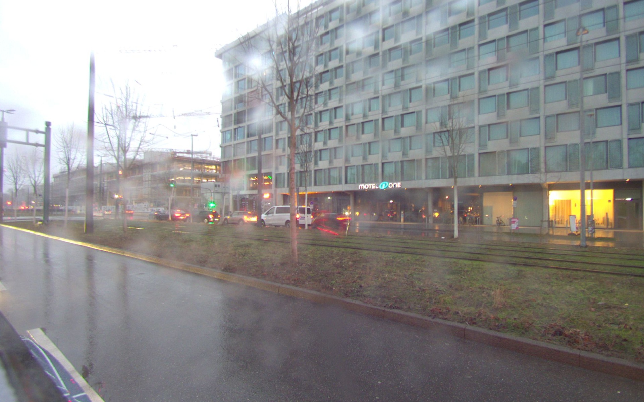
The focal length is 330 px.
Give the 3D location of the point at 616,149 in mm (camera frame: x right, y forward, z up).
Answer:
(24869, 27749, 4073)

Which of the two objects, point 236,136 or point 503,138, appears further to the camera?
point 236,136

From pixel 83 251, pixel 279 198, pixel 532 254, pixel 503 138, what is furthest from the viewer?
pixel 279 198

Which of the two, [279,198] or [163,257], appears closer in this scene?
[163,257]

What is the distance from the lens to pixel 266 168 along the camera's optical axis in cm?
6030

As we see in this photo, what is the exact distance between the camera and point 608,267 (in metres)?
7.42

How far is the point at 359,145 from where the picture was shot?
45.1m

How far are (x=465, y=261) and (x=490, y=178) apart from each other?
96.9 ft

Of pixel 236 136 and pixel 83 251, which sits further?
pixel 236 136

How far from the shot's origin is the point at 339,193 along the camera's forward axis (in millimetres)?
49531

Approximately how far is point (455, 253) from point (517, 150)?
2875 cm

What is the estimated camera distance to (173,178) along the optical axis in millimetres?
35902

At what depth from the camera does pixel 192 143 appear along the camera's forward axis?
1317 inches

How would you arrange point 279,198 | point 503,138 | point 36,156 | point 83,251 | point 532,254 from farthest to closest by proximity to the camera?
point 279,198 > point 503,138 > point 36,156 > point 83,251 > point 532,254

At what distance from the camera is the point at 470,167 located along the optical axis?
116 ft

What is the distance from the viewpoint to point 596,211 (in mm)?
30043

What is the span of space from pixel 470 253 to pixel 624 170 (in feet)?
89.8

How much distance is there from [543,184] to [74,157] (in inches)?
1497

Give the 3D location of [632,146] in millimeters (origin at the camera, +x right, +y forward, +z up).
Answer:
(25774, 27375, 4225)

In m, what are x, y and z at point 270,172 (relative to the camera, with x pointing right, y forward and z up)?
(-8.23, 59.40, 4.69)

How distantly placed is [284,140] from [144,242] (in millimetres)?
42424

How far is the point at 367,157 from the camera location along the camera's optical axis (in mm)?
43802

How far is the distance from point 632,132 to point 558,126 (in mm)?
5063
